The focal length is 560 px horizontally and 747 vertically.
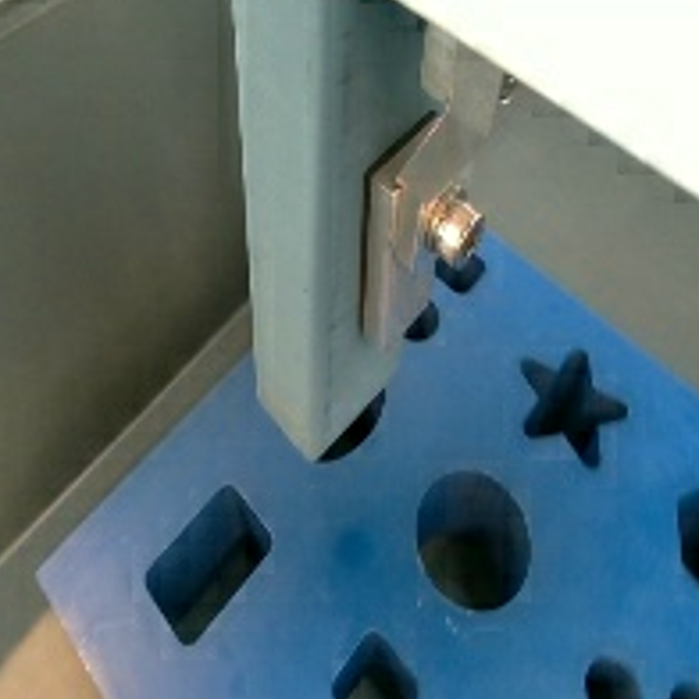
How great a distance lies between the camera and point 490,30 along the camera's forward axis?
2.77 inches

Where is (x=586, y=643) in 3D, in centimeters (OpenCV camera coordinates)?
(8.2, 7.6, 19.2)

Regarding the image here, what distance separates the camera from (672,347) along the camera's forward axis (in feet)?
1.04

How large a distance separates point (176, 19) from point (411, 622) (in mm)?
218

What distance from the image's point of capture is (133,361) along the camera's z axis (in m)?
0.28

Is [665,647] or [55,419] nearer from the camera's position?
[665,647]

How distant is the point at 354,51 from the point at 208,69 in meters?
0.20

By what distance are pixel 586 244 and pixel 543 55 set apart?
312 millimetres

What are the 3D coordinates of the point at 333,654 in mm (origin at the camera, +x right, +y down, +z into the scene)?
(-6, 79, 188)

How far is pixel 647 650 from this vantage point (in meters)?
0.19

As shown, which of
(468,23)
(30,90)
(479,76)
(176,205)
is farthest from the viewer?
(176,205)

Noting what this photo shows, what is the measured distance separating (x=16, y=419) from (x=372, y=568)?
0.548 ft

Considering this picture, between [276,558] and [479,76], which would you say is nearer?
[479,76]

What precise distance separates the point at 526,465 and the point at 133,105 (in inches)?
8.10

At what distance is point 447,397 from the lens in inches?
9.35

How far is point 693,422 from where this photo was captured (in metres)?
0.23

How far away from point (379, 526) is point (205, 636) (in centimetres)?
7.0

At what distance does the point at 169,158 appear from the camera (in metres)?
0.27

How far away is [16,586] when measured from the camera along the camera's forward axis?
9.58 inches

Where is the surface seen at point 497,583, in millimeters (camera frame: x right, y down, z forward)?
(64, 76, 242)

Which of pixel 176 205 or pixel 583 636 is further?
pixel 176 205

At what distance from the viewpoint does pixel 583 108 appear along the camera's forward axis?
0.217 ft

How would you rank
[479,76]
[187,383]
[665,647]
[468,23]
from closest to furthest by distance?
1. [468,23]
2. [479,76]
3. [665,647]
4. [187,383]
